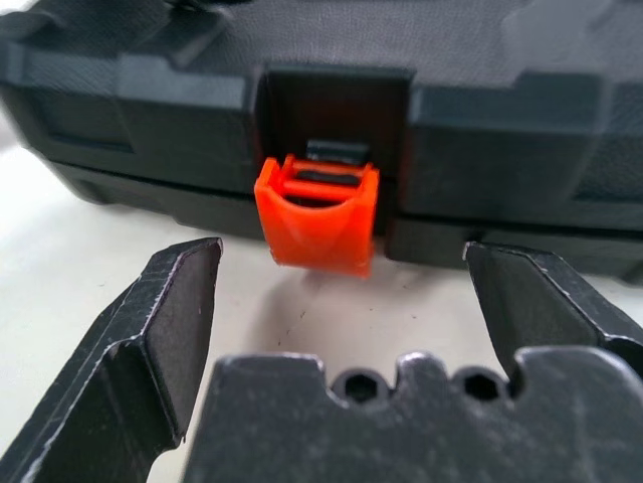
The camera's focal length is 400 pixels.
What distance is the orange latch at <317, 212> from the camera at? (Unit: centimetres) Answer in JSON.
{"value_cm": 8.6}
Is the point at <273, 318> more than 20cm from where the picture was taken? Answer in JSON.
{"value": false}
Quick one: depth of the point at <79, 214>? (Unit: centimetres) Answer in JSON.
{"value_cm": 15.7}
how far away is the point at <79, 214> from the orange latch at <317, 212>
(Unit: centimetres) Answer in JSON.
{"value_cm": 11.8}
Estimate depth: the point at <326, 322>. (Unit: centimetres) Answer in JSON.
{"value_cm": 12.2}
